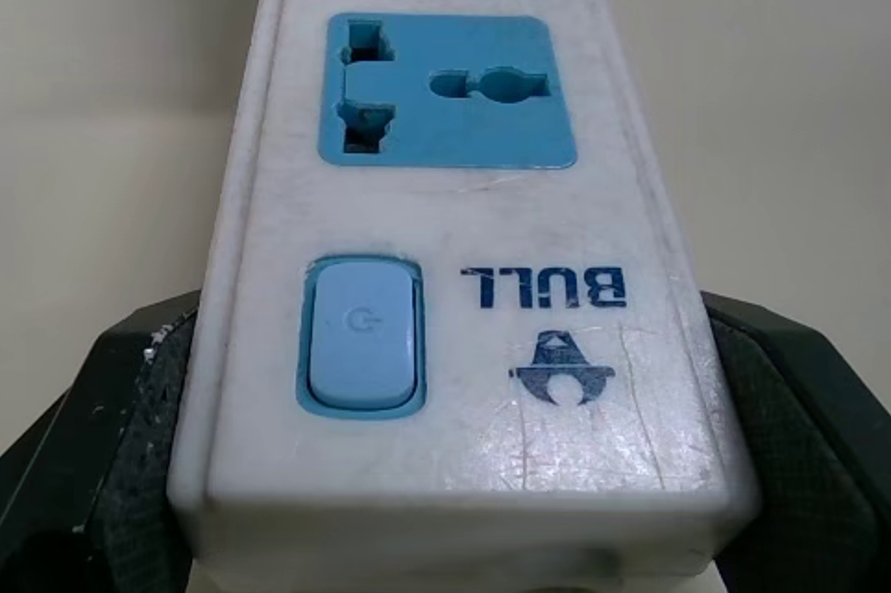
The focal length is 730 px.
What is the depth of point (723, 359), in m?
0.075
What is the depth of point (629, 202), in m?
0.087
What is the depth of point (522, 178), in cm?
8.9
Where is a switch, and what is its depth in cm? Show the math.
Location: (363, 303)
Opposite edges: (311, 335), (414, 335)
Apparent span = 414 - 311 = 103 px
Real span ≈ 1.1 cm
Depth = focal length · real span / apparent span = 730 · 1.1 / 103 = 7.8 cm
